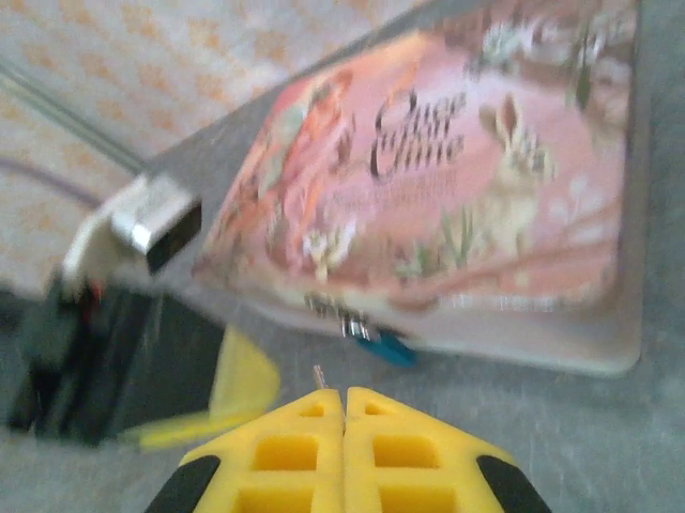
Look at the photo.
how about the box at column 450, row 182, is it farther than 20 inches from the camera No.
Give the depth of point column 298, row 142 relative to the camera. Approx. 11.0 inches.
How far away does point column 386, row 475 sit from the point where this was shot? Approx. 2.4 inches.
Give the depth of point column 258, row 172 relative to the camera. Approx. 11.6 inches.
